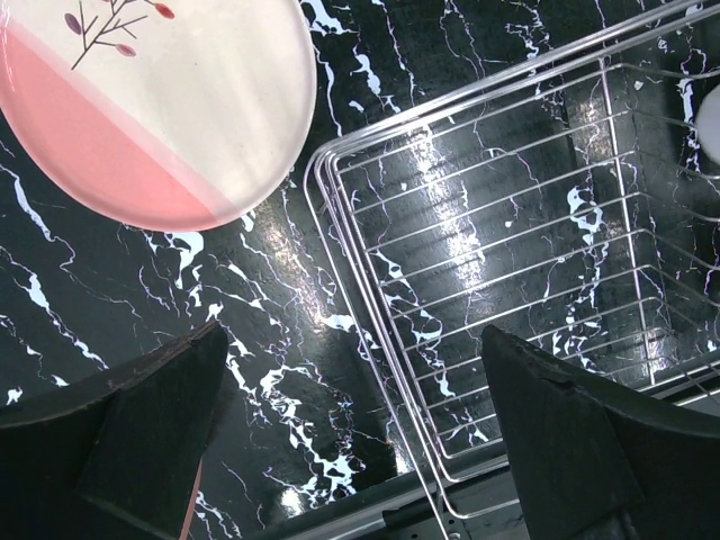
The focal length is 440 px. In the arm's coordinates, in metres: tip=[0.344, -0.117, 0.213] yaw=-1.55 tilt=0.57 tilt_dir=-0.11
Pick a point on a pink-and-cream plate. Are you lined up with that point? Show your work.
Pink-and-cream plate: at (159, 101)
Where the gripper would land: (337, 223)
Error right in the image ≈ -0.123 m
Error up in the image ≈ 0.086 m
Image right, in the arm's axes = (cos(yaw), sin(yaw)) = (cos(-1.55), sin(-1.55)) = (0.021, -1.000)
Image up, in the arm's axes = (-sin(yaw), cos(yaw)) = (1.000, 0.021)
Move = error right × image right + error up × image up = -0.123 × (0.021, -1.000) + 0.086 × (1.000, 0.021) = (0.083, 0.125) m
New position = tip + move = (0.344, -0.117) + (0.083, 0.125) = (0.427, 0.008) m
Distance to move = √(0.083² + 0.125²) = 0.150 m
Lined up (within 0.02 m)? 0.150 ≥ 0.02, so no
